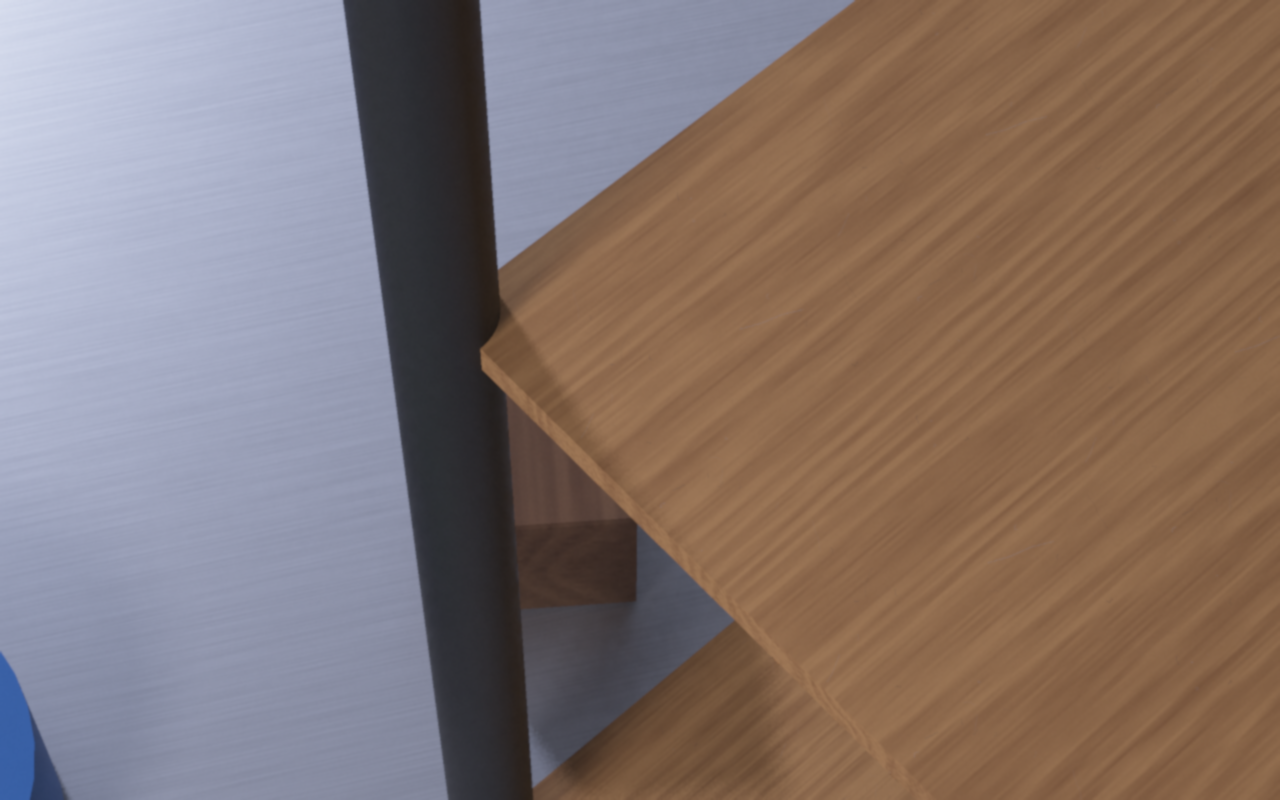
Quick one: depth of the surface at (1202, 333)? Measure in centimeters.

52.7

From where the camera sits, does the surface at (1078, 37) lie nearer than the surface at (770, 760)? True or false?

true

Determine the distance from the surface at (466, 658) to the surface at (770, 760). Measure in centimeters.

13.6

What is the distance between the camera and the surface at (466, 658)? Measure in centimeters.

63.0

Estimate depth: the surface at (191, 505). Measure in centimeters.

78.4

